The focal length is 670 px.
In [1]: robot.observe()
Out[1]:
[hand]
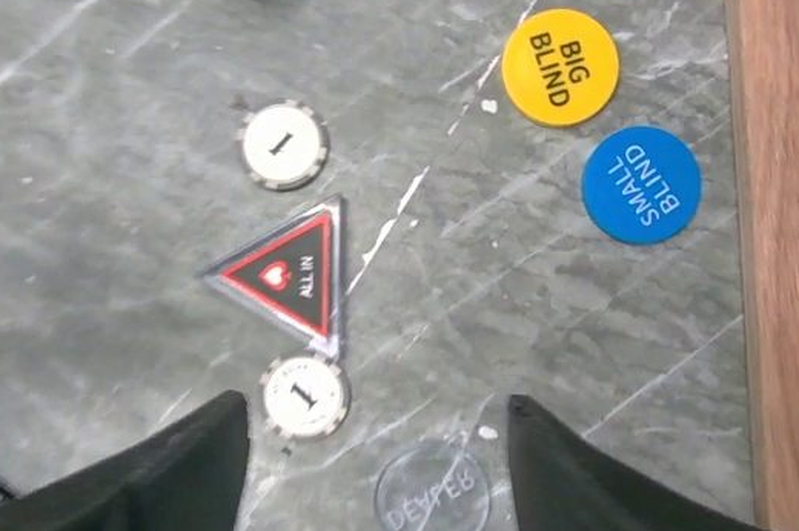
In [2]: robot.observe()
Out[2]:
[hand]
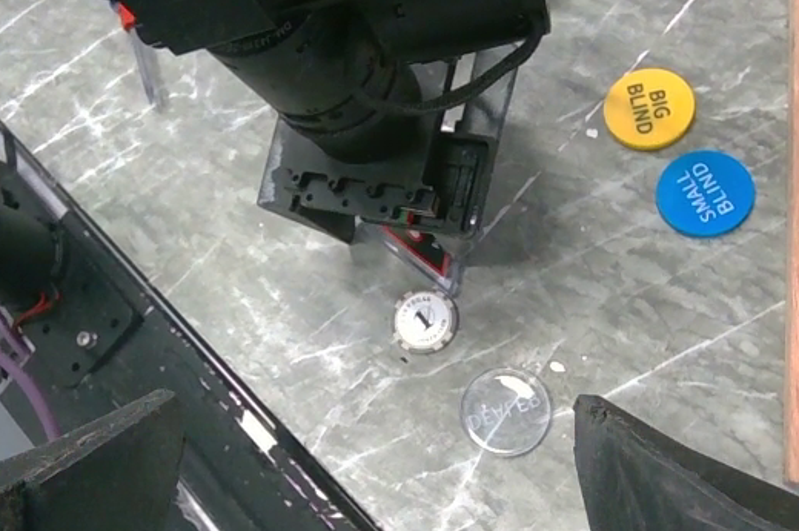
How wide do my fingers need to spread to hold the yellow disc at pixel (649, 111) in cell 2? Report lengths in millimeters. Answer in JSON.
{"value_mm": 51}
